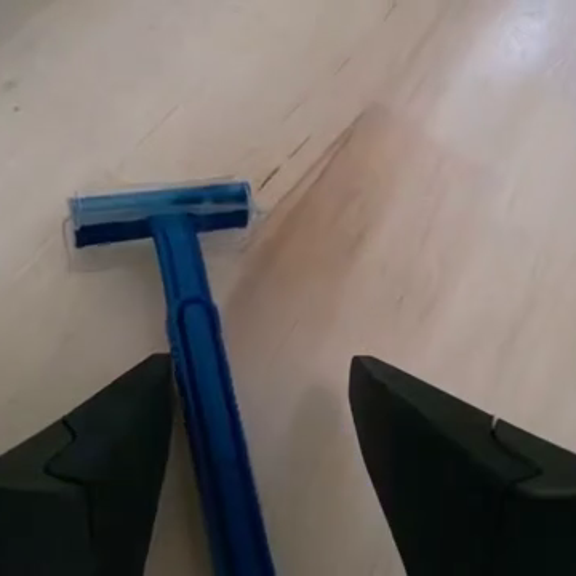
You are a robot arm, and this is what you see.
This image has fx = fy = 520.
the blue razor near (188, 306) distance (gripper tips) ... 0.025m.
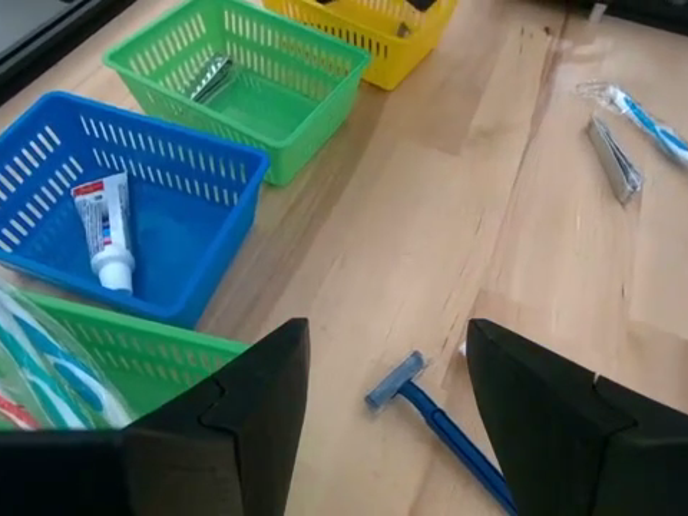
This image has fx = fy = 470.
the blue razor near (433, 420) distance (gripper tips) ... 0.141m.
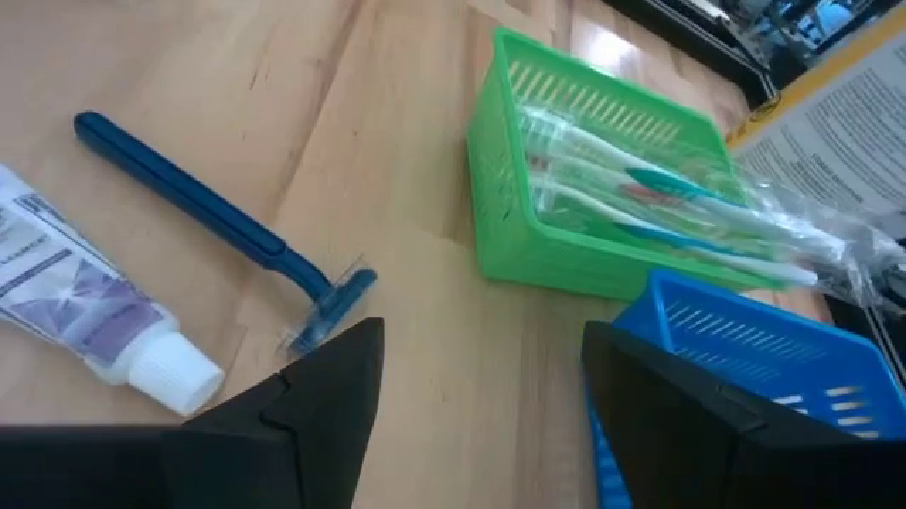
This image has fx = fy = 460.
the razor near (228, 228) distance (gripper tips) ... 0.098m.
